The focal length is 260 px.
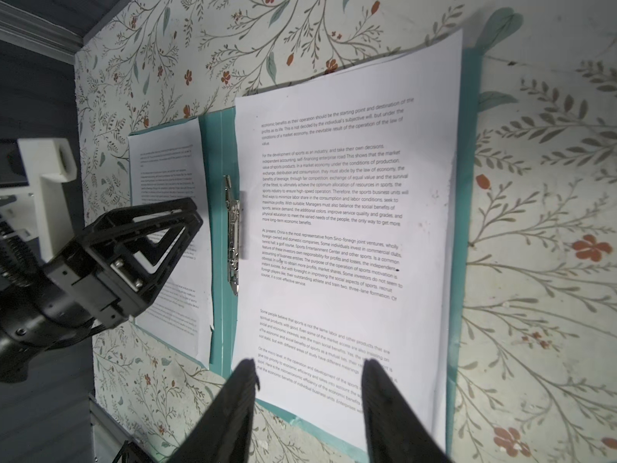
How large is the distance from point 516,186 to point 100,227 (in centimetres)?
32.3

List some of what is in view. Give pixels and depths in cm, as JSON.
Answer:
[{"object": "metal clip", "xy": [232, 232], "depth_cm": 28.9}]

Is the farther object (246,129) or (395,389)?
(246,129)

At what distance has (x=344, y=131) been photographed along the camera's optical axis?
217 millimetres

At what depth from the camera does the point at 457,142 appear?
0.572 feet

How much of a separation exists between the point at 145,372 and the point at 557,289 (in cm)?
55.7

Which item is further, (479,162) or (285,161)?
(285,161)

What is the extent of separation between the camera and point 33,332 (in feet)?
0.664

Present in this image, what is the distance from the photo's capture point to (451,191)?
0.177m

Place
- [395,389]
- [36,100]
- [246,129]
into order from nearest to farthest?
1. [395,389]
2. [246,129]
3. [36,100]

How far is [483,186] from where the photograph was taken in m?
0.169

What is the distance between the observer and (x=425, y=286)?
19.1 centimetres

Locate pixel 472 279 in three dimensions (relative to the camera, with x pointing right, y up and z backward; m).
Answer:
(0.111, -0.031, -0.176)

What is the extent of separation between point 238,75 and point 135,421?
1.897ft

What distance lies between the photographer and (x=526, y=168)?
157 mm

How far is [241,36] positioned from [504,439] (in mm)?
397

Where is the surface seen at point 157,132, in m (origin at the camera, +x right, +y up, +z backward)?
(-0.219, 0.135, -0.375)

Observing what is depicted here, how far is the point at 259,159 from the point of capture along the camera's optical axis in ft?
0.883
